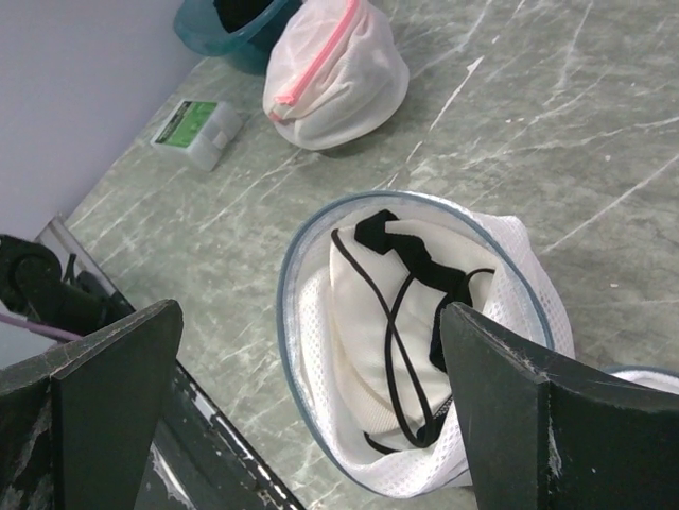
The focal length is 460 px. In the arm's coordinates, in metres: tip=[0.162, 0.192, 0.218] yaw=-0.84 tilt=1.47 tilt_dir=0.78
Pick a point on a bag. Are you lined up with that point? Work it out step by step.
Bag: at (337, 69)
Going straight down, the gripper lands at: (474, 435)
Error right in the image ≈ -0.047 m
Error up in the image ≈ 0.301 m
Image right, in the arm's axes = (cos(yaw), sin(yaw)) = (cos(-0.84), sin(-0.84)) = (0.667, -0.745)
Image up, in the arm's axes = (-sin(yaw), cos(yaw)) = (0.745, 0.667)
Move = error right × image right + error up × image up = -0.047 × (0.667, -0.745) + 0.301 × (0.745, 0.667) = (0.193, 0.236) m
Goal = tip + move = (0.162, 0.192) + (0.193, 0.236) = (0.355, 0.428) m
Length of the move = √(0.193² + 0.236²) = 0.305 m
Lined up (within 0.02 m)? 0.305 ≥ 0.02, so no
